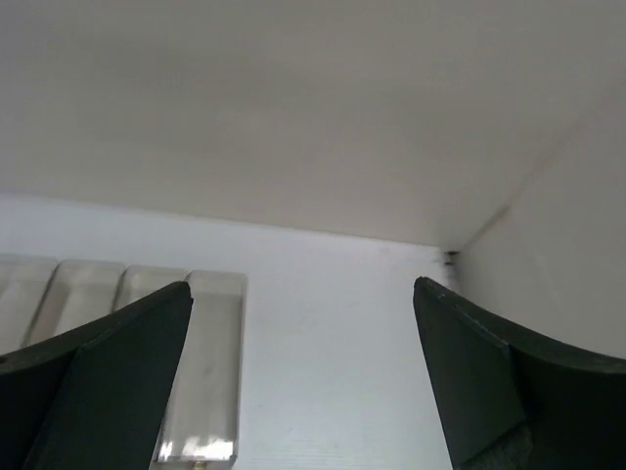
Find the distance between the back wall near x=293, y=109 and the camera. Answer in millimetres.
about 474 mm
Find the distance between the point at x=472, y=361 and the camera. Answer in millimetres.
about 93 mm
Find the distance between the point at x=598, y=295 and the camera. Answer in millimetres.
about 451 mm
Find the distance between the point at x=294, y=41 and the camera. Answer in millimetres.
about 406 mm
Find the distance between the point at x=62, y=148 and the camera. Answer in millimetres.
about 508 mm
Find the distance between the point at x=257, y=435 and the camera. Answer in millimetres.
about 473 mm
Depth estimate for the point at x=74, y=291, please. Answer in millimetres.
about 520 mm
